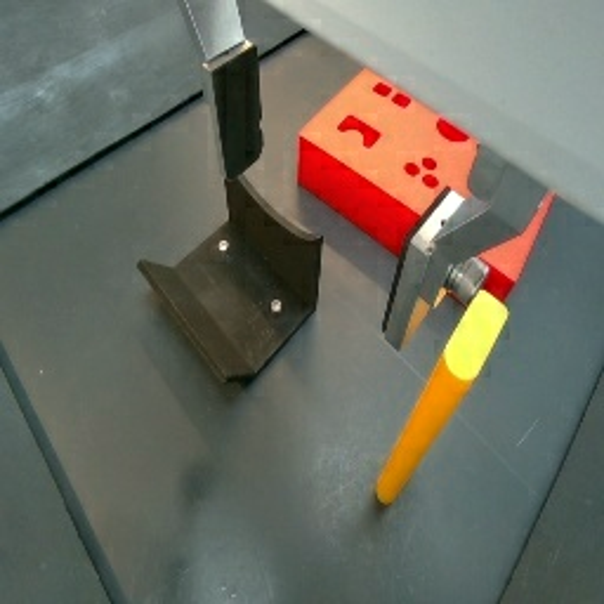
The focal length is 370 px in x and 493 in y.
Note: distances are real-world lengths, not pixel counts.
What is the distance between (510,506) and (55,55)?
0.551 meters

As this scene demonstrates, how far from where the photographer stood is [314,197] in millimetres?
410

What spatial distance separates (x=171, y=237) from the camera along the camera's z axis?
1.246ft

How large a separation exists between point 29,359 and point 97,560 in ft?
0.490

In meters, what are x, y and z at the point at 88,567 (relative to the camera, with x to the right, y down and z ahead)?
(-0.135, 0.130, 0.238)

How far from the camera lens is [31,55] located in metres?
0.396

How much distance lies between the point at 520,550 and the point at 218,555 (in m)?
0.213

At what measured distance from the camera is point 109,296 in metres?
0.346

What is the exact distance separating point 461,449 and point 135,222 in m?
0.350

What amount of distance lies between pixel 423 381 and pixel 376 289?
0.080 metres

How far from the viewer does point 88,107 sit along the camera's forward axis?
16.62 inches

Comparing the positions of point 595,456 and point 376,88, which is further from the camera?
point 376,88

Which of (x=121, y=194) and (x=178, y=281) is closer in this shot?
(x=178, y=281)

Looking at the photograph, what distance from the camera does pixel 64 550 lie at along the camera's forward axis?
23.7cm

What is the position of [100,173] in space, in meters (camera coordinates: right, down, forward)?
(-0.225, -0.111, 0.421)

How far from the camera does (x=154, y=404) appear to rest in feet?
0.986

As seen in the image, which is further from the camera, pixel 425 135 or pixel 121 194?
pixel 121 194

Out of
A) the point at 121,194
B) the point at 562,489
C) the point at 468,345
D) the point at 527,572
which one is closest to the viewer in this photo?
the point at 468,345

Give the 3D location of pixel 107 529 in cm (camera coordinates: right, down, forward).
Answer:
(-13.3, 12.1, 25.9)

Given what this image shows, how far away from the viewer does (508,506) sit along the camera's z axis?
271 mm

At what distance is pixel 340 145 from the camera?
0.372 meters

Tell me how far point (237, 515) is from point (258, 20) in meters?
0.499

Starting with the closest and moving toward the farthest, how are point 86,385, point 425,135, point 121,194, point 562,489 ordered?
point 562,489, point 86,385, point 425,135, point 121,194
